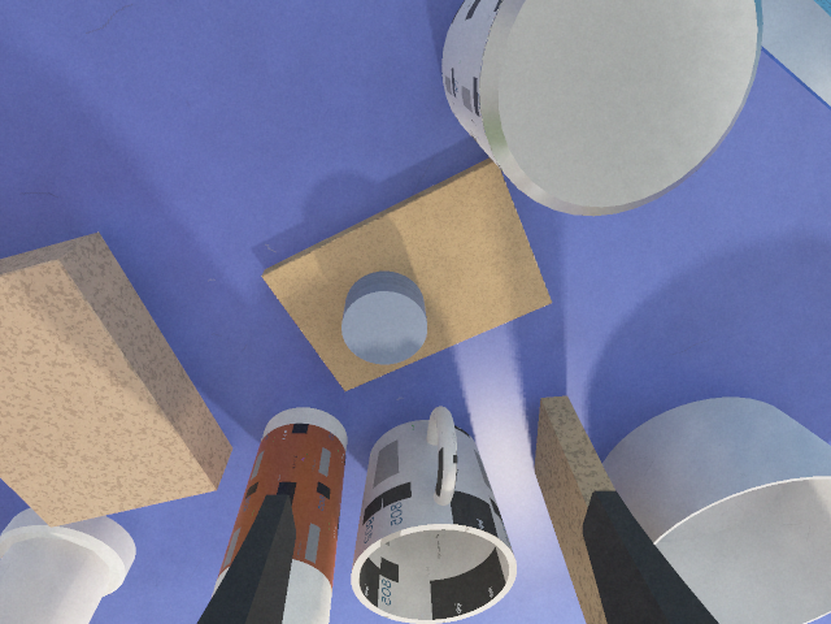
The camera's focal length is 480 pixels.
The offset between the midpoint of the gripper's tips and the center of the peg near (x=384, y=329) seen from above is 25 millimeters.
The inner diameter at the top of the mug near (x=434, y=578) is 84 millimeters.
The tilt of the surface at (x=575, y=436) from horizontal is 90 degrees.
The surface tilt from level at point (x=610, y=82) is 0 degrees.
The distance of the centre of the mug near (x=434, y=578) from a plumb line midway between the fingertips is 150 millimeters.
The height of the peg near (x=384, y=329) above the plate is 24 millimeters.
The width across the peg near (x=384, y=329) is 44 millimeters.
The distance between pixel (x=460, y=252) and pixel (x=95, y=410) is 214 millimeters.
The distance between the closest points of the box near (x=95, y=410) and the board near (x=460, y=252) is 72 millimeters.
